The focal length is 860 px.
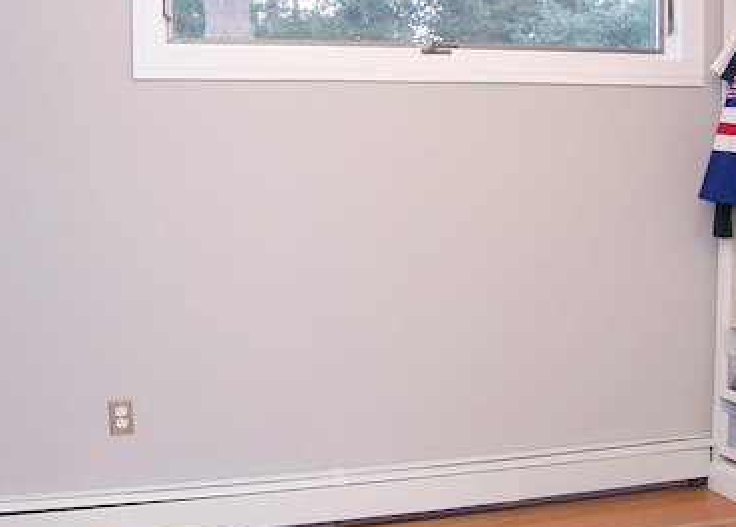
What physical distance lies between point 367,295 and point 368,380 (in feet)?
0.91

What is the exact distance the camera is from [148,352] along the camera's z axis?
8.62ft

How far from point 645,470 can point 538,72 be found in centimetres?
145

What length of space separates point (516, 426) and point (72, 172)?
65.8 inches

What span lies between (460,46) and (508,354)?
105 centimetres

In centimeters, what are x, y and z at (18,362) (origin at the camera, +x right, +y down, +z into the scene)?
(-103, 29, 254)

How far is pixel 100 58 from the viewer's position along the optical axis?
249 cm

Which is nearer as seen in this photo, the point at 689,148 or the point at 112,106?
the point at 112,106

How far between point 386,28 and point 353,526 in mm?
1621

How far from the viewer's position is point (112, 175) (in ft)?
8.35

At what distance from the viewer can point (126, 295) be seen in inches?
102

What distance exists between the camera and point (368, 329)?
9.19 feet

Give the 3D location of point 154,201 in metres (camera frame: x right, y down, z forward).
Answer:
(-0.65, -0.19, 2.58)

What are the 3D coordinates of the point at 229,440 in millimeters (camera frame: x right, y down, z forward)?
(-434, 551, 2712)

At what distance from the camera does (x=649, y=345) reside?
3.09 meters

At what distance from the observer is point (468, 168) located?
2.83 m

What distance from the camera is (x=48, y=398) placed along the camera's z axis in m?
2.57

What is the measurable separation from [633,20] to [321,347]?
1.60m

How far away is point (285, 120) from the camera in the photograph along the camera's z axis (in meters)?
2.66
